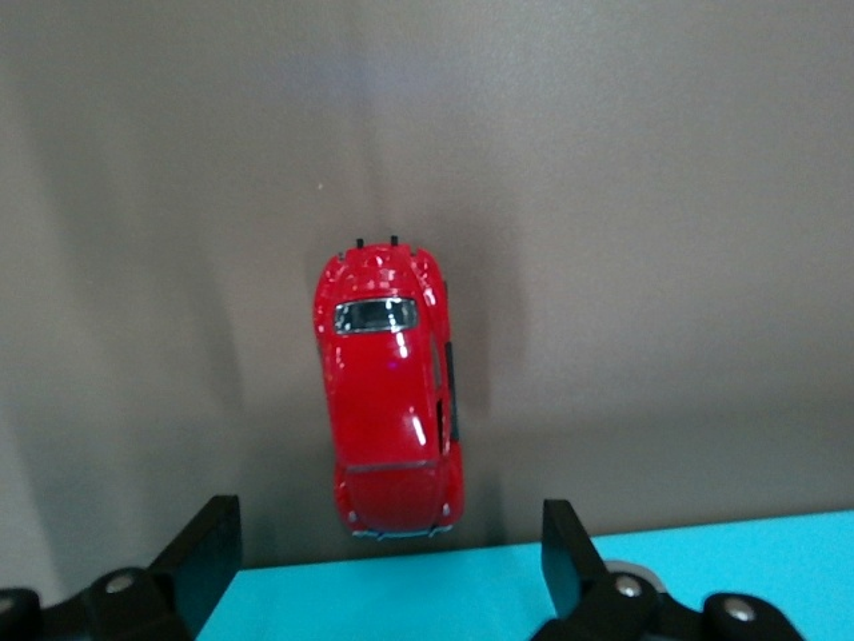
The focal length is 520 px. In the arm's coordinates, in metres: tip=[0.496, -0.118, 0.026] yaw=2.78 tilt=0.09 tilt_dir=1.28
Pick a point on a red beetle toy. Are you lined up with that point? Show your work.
Red beetle toy: pixel (390, 407)
Going straight down, the gripper lands at: (396, 510)
Error right in the image ≈ 0.000 m
Error up in the image ≈ 0.040 m
Image right, in the arm's axes = (cos(yaw), sin(yaw)) = (cos(2.78), sin(2.78)) = (-0.935, 0.354)
Image up, in the arm's axes = (-sin(yaw), cos(yaw)) = (-0.354, -0.935)
Move = error right × image right + error up × image up = 0.000 × (-0.935, 0.354) + 0.040 × (-0.354, -0.935) = (-0.014, -0.037) m
New position = tip + move = (0.496, -0.118) + (-0.014, -0.037) = (0.482, -0.155) m
Distance to move = √((-0.014)² + (-0.037)²) = 0.040 m
Lined up (within 0.02 m)? 0.040 ≥ 0.02, so no
